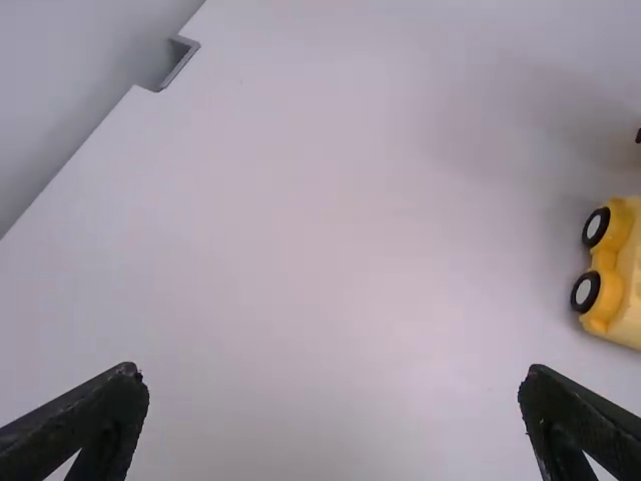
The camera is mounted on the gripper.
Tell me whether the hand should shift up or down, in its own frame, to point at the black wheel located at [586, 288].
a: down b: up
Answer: a
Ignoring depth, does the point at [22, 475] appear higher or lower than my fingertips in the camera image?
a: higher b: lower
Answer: b
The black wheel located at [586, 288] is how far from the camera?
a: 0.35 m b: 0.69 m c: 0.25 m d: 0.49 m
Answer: c
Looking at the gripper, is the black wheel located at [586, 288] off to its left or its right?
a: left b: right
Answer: b
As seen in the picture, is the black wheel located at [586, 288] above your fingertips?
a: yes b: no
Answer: a
